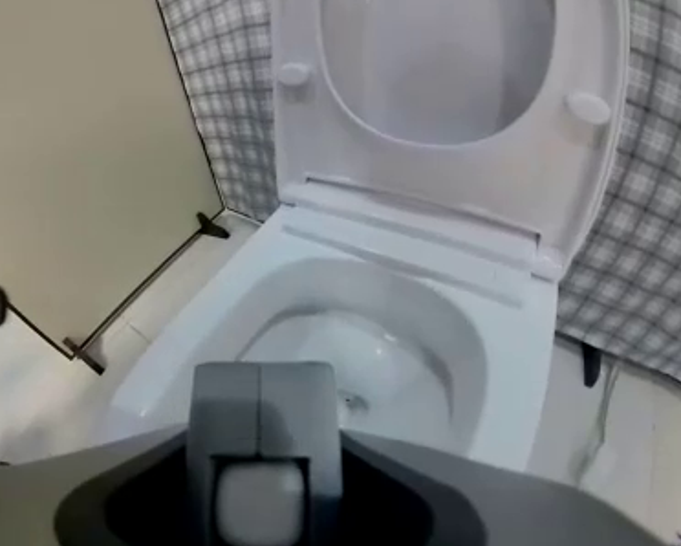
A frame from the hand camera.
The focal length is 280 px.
> Estimate the distance from the camera to the spot at pixel x=312, y=178. Report lengths in millimetres. Number only.
382
> how much further is the spot at pixel x=205, y=140 than the spot at pixel x=209, y=288 from the cam
Report lengths in millimetres. Number only.
629
> The spot at pixel x=312, y=178 and the spot at pixel x=323, y=316: distance? Report lengths in millimetres. Number only.
204
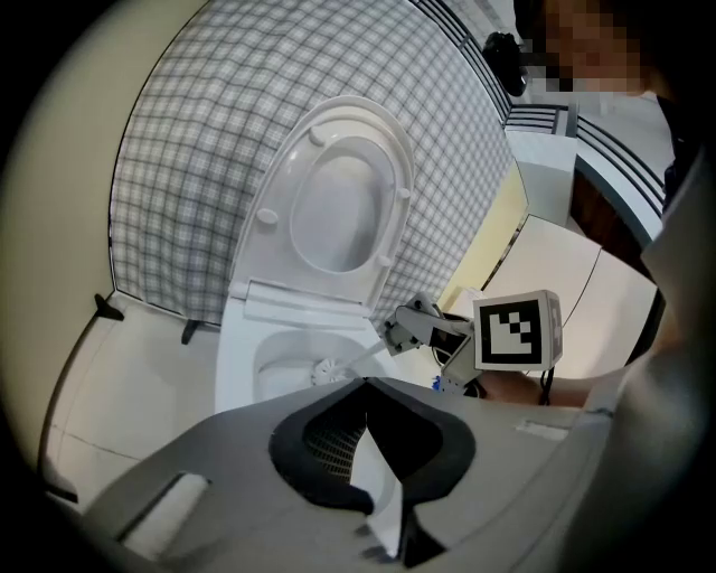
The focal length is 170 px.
> Estimate the distance from the camera to the spot at pixel x=263, y=223. Report lengths in millimetres. Number only.
282
> how much further is the spot at pixel x=234, y=242 than the spot at pixel x=378, y=181 from the cam
Report lengths in millimetres. Number only.
85
> The spot at pixel x=280, y=165 and the spot at pixel x=234, y=242: distance? Report lengths in millimetres. Number only.
393
